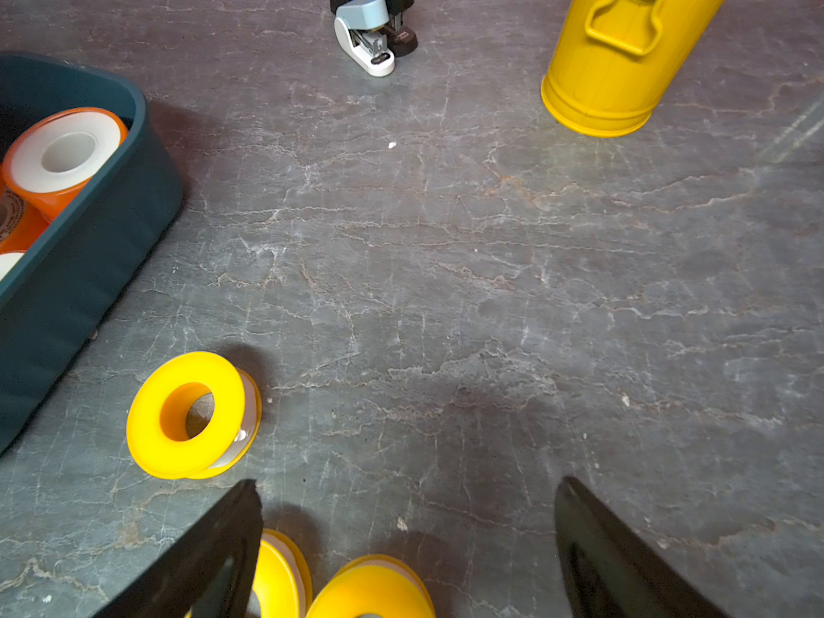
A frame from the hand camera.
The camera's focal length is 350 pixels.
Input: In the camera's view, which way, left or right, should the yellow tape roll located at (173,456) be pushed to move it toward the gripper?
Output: right
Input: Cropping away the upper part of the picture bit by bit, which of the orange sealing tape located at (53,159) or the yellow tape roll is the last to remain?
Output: the yellow tape roll
